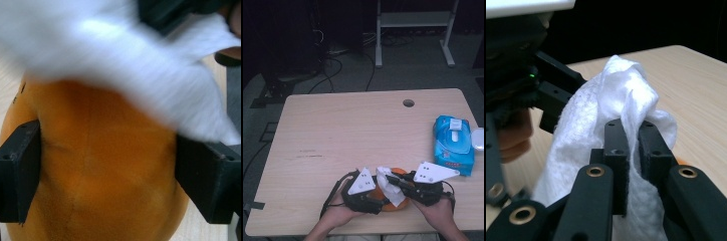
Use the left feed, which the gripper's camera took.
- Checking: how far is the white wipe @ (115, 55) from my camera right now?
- About 2.6 in.
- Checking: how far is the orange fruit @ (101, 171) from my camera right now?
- About 3.0 in.
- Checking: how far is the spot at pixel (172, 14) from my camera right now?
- About 2.7 in.
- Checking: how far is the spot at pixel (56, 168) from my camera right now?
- About 3.1 in.
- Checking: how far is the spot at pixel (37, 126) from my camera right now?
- About 3.2 in.
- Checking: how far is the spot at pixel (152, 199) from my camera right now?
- About 3.3 in.
